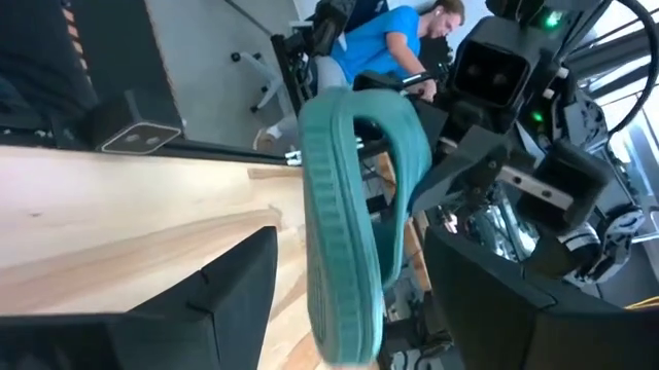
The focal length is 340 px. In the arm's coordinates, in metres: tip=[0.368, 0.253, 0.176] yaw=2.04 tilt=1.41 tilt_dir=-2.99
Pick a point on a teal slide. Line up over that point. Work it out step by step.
Teal slide: at (353, 245)
Going straight down, the gripper lands at: (11, 349)
Gap right in the image ≈ 0.016 m
Gap up in the image ≈ 0.011 m
Image right, in the arm's axes = (cos(yaw), sin(yaw)) = (cos(2.04), sin(2.04)) = (-0.452, 0.892)
Image up, in the arm's axes = (-sin(yaw), cos(yaw)) = (-0.892, -0.452)
Move = gap right × image right + gap up × image up = 0.016 × (-0.452, 0.892) + 0.011 × (-0.892, -0.452) = (-0.017, 0.009) m
Goal = tip + move = (0.368, 0.253) + (-0.017, 0.009) = (0.351, 0.262) m
Length of the move = √((-0.017)² + 0.009²) = 0.019 m
Lined up before the move (within 0.02 m)? 0.019 < 0.02, so yes
